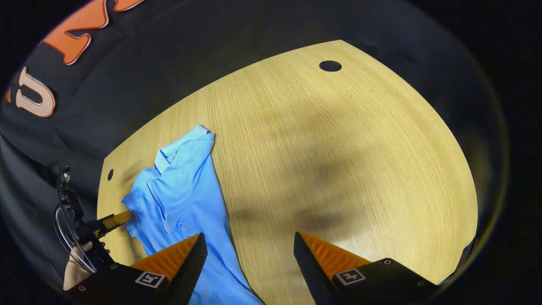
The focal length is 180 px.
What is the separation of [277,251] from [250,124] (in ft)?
0.863

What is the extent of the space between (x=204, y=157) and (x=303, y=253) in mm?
274

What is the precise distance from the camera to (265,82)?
0.392 metres

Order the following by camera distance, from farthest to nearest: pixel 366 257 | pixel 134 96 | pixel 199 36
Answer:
pixel 134 96, pixel 199 36, pixel 366 257

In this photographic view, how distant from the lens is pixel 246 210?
25.7 cm

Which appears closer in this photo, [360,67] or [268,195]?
[268,195]

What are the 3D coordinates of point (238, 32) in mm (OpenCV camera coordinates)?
(-65, -344, 329)

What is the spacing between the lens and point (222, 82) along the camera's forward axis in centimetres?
45.4

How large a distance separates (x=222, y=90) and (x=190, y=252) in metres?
0.445

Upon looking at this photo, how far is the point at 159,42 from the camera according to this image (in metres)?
0.262

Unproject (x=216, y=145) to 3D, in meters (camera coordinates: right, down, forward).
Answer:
(-0.111, -0.017, 0.342)

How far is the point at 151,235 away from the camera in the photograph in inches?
10.91

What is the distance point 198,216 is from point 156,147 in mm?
294

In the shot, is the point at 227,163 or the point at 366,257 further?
the point at 227,163

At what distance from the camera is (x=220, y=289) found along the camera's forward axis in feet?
0.619

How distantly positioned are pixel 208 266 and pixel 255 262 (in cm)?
8.3

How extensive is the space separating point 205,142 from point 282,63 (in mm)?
313

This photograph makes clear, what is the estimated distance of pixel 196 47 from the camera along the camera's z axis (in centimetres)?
33.1

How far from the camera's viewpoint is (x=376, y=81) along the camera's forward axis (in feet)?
0.980

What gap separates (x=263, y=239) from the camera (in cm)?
22.7

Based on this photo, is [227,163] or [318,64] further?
[318,64]

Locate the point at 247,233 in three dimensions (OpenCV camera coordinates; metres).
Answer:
(-0.033, 0.142, 0.239)

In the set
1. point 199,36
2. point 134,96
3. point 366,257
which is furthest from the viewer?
point 134,96
